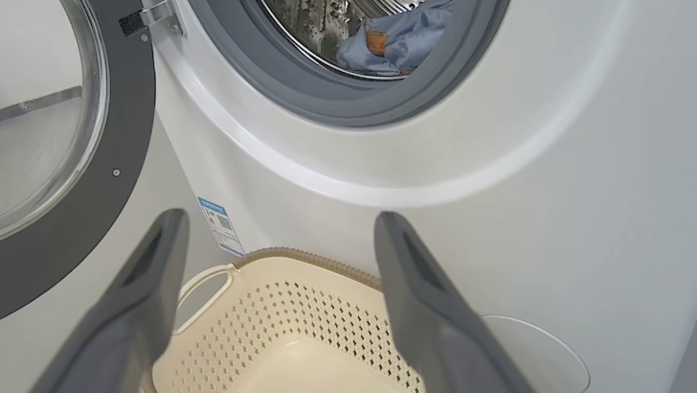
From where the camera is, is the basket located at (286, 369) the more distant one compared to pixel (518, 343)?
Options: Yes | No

Yes

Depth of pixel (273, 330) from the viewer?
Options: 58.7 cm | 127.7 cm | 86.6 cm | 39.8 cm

58.7 cm

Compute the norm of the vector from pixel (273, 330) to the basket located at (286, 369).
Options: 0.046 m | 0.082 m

0.046 m

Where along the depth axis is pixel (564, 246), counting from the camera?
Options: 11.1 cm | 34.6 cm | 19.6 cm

34.6 cm

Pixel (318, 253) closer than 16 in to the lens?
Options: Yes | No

No

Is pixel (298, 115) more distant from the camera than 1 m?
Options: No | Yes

No

